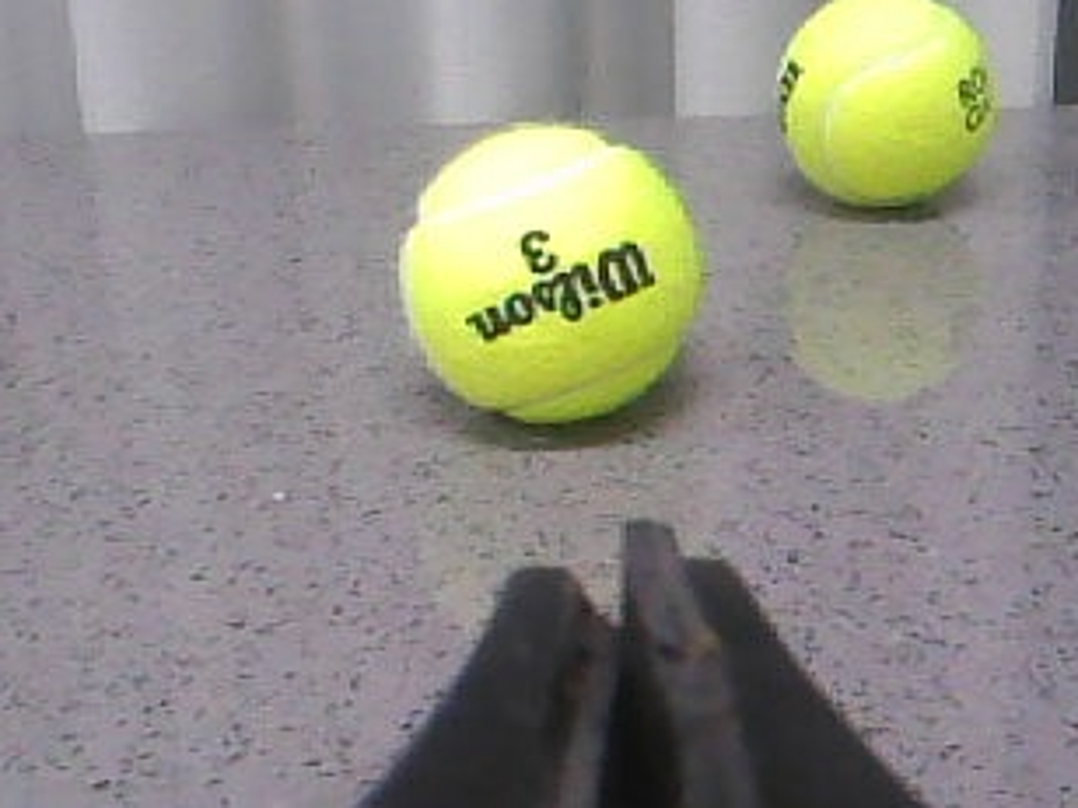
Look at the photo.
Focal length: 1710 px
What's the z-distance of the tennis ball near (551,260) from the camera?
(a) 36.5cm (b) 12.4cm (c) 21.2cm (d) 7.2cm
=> a
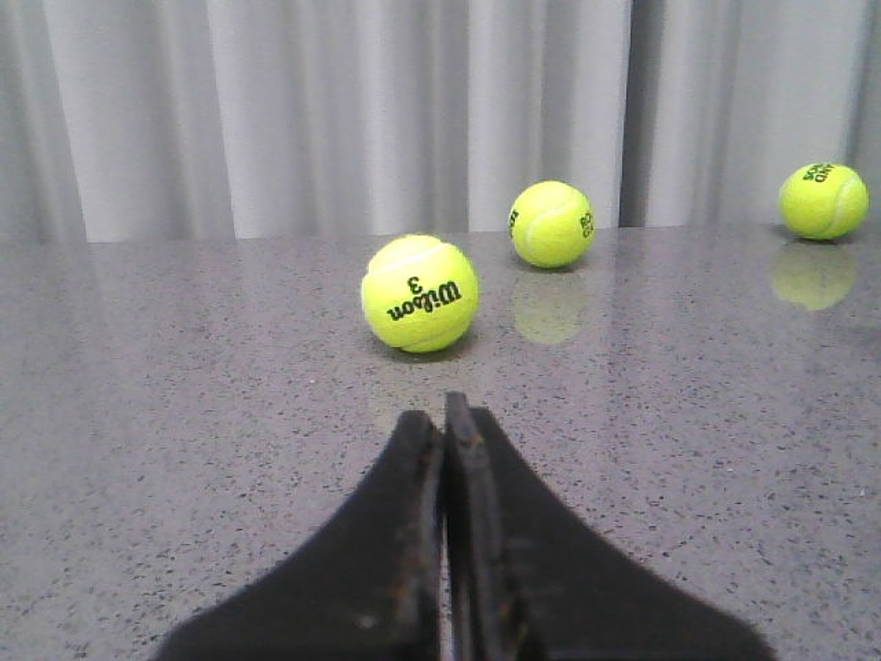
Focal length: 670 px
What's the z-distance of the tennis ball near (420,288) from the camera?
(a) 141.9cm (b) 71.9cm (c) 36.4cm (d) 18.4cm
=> c
